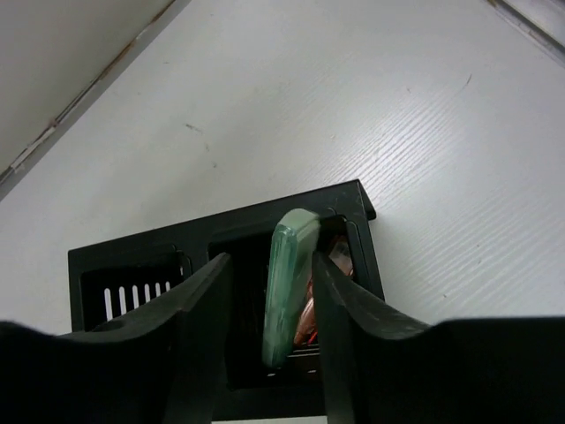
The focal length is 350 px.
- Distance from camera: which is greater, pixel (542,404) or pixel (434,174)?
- pixel (434,174)
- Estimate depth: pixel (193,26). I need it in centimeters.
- 37.2cm
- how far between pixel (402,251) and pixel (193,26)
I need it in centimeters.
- 31.5cm
